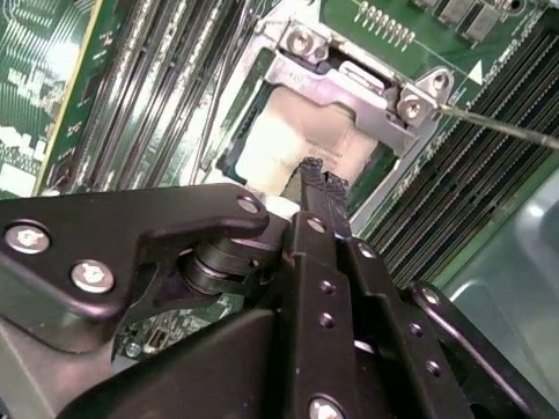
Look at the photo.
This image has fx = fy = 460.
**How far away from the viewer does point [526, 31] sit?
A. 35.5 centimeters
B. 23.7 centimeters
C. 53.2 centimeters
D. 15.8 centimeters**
D

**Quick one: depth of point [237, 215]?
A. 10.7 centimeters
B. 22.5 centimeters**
A

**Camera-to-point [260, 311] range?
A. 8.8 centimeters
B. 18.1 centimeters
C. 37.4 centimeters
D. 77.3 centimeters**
A

